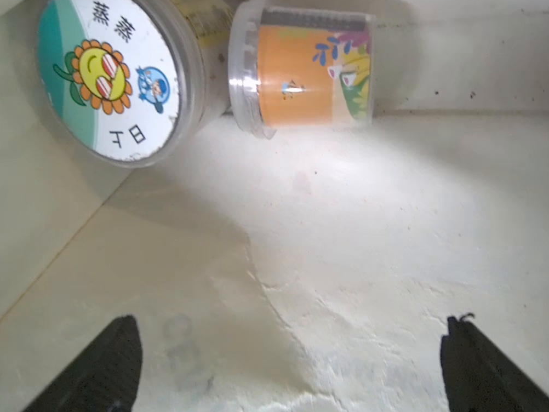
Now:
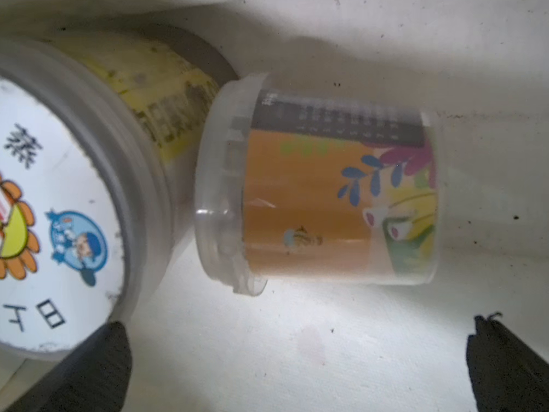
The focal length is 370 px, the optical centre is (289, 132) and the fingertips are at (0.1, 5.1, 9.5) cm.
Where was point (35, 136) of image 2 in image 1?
[131, 23]
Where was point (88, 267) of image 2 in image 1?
[159, 101]
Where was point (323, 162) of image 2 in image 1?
[304, 41]
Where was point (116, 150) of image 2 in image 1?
[175, 32]
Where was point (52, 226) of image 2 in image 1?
[139, 77]
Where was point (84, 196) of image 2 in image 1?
[158, 57]
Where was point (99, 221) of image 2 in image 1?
[165, 71]
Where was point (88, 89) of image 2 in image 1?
out of view
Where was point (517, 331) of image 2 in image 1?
[433, 158]
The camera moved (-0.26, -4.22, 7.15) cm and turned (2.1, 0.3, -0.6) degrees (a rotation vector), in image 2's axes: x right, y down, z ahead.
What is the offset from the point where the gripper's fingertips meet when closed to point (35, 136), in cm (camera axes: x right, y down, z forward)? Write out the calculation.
Match in image 1: (131, 23)
Lens distortion: small
Without the rotation = (131, 23) rotated by (-2.1, -0.3, 0.6) degrees = (131, 36)
Disparity in y = 36 - 136 = -100 px
Pixels from centre = 36 - 132 = -96 px
Depth = (focal length * move down - pixels from centre * move ahead) / disparity = (370 * (-4.22) - (-96) * 7.15) / (-100) = (-1561.4 - (-686.4)) / (-100) = -875 / (-100) = 8.8 cm
Right of the camera = (x - centre x) * depth / focal length = (35 - 289) * 8.8 / 370 = -6.0 cm
Down from the camera = (y - centre y) * depth / focal length = (136 - 132) * 8.8 / 370 = 0.1 cm
From the fingertips = (right, down, depth) - fingertips = (-6.0, 0.1, 8.8) - (0.1, 5.1, 9.5) = (-6.1, -5.0, -0.7) cm
Between the fingers? no
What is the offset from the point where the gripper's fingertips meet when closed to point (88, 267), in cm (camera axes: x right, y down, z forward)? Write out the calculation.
Match in image 1: (159, 101)
Lens distortion: small, but non-square pixels can throw off triangulation
Depth ≈ 10.0 cm
Right of the camera ≈ -5.5 cm
Down from the camera ≈ 3.4 cm
From the fingertips = (right, down, depth) - fingertips = (-5.5, 3.4, 10.0) - (0.1, 5.1, 9.5) = (-5.6, -1.7, 0.5) cm
Between the fingers? no
